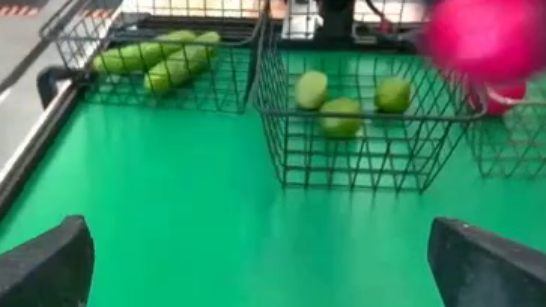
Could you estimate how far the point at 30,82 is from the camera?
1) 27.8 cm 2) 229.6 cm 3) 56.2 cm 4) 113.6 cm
2)
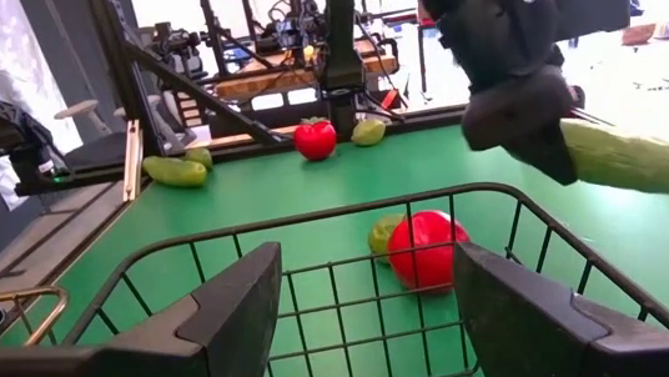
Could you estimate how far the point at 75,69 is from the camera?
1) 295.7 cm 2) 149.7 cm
1)
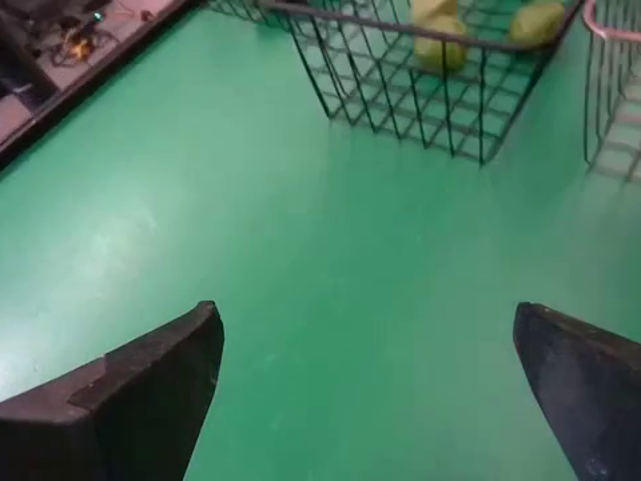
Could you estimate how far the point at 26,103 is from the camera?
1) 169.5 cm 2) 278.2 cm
1)
